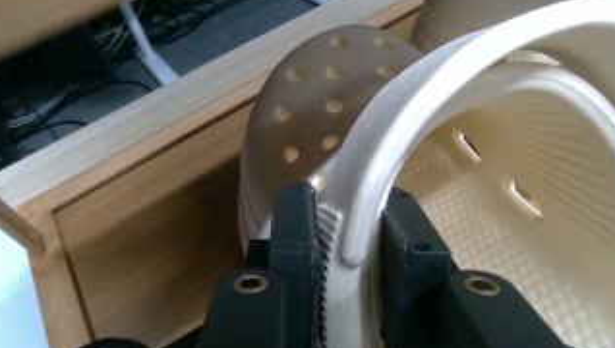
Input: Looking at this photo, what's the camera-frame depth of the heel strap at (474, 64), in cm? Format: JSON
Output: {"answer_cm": 8.1}
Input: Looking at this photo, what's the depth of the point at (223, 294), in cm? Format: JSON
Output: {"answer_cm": 6.6}
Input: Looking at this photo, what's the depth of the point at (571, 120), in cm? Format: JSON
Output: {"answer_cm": 12.1}
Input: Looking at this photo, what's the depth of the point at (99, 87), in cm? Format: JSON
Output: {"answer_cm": 206.2}
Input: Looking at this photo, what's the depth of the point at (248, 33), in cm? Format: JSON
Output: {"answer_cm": 221.3}
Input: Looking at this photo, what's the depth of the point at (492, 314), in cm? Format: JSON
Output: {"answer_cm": 6.2}
